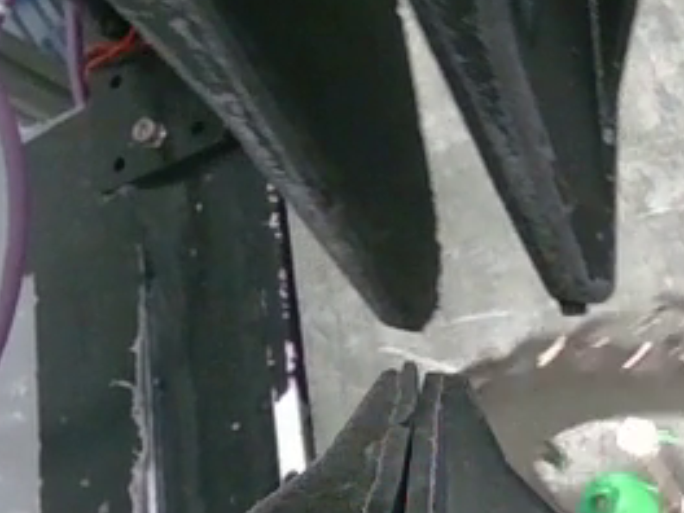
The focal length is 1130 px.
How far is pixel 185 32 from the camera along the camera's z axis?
0.450ft

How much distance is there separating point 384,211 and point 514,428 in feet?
0.165

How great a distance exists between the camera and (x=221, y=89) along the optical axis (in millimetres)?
141

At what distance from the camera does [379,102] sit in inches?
6.26

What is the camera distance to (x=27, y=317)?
47.9 cm

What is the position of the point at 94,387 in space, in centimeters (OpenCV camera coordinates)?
(-9.3, 5.0, 44.2)

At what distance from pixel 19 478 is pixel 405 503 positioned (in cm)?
38.1

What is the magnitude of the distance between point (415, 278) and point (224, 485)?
0.839 ft

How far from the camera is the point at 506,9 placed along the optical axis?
4.86 inches

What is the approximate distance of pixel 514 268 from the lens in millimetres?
361

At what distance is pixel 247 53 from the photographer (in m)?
0.138

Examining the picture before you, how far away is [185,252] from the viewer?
440 millimetres

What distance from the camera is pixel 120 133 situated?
1.552 feet

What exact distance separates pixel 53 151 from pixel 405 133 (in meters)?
0.362

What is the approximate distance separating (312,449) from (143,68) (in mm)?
185

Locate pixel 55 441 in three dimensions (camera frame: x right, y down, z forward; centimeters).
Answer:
(-10.8, 7.1, 44.4)

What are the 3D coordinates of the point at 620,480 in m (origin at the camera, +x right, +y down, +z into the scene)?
(0.079, 0.063, 0.310)

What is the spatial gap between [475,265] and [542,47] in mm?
239
